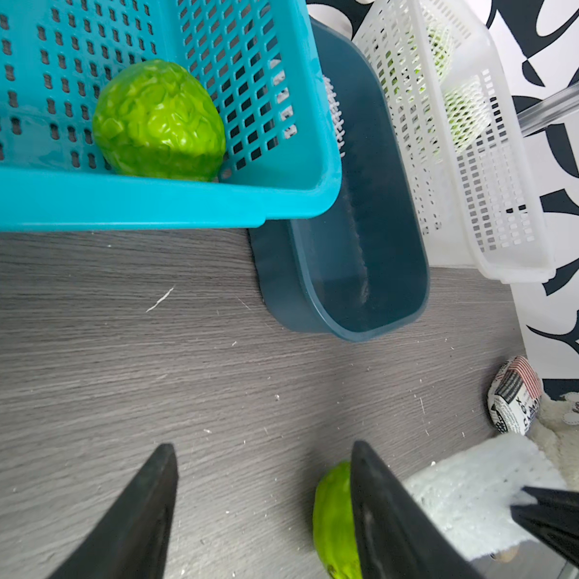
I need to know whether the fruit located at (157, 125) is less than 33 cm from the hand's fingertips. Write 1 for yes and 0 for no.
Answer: 1
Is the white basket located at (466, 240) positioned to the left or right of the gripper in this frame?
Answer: right
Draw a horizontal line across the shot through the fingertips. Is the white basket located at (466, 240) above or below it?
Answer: above
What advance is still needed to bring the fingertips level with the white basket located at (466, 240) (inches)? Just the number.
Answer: 7.8
